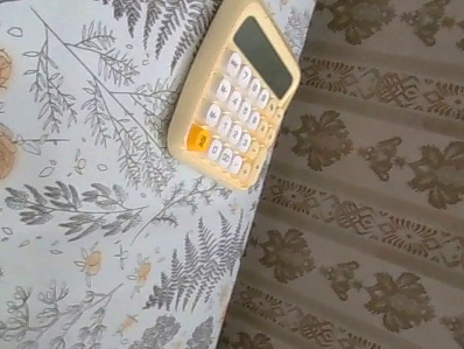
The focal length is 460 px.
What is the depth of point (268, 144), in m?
0.39
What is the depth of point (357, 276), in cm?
50.7
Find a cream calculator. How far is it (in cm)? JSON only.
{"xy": [234, 86], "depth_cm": 32.4}
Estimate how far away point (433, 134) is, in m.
0.46
